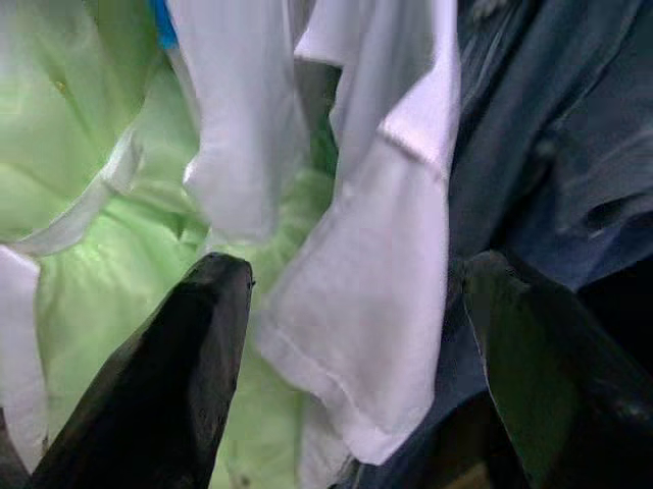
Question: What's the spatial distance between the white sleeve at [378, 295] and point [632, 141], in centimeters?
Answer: Close to 10.7 cm.

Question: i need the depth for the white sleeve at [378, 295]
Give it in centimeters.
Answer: Around 17.6 cm.

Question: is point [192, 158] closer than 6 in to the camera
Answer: no

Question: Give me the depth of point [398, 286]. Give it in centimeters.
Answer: I'd say 17.0 cm.

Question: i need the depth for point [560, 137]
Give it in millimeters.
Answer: That's 187 mm.

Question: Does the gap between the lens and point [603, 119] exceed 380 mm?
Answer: no

